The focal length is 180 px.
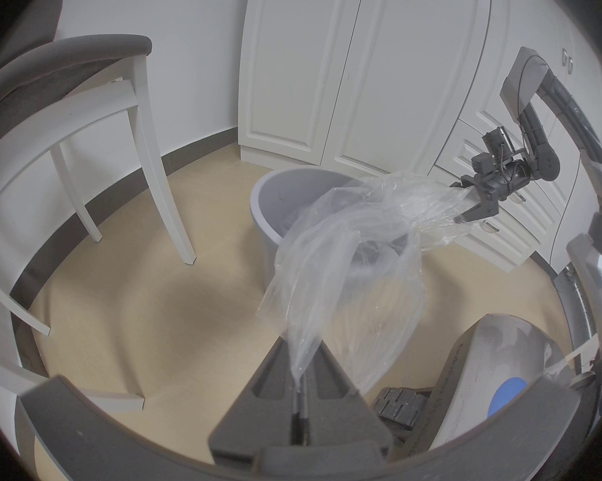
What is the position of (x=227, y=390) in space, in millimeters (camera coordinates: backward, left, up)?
(-232, 127, -262)

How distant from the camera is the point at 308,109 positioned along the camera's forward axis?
0.55 m

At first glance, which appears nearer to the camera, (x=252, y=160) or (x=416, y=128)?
(x=416, y=128)

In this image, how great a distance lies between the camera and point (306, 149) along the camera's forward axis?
653mm

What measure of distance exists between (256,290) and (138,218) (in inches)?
18.93

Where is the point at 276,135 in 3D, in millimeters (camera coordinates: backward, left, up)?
(-652, 99, 433)

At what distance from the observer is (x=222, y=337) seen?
0.978ft

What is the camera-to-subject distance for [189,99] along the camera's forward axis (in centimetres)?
54.4

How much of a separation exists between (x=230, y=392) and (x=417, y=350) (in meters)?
0.42

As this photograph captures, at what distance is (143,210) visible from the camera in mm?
475

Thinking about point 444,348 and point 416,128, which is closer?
point 444,348

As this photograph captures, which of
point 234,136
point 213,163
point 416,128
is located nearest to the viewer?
point 416,128

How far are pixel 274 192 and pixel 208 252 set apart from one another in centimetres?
27.3

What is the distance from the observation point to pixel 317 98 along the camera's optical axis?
0.51 metres

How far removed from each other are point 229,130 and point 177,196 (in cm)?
58.3

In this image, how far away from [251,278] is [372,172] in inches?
22.26

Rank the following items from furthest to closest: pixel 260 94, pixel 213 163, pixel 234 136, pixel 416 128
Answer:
1. pixel 234 136
2. pixel 213 163
3. pixel 260 94
4. pixel 416 128

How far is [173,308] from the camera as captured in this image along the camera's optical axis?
31.0 centimetres

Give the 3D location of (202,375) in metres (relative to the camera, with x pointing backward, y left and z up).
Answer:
(-0.241, 0.177, -0.244)

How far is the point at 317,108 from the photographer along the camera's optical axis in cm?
53.1

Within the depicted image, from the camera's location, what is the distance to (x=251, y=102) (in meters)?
0.58

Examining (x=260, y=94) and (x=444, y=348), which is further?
(x=260, y=94)

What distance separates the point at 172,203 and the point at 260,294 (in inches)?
10.24
